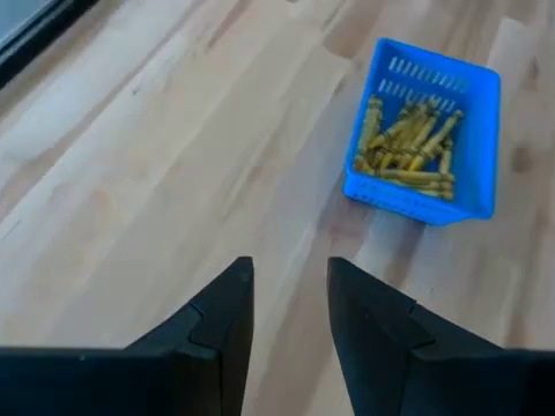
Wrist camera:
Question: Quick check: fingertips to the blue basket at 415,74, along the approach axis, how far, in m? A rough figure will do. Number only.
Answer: 0.28

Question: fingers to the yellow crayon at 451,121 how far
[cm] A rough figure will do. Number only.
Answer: 32

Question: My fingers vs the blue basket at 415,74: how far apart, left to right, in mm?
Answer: right 136

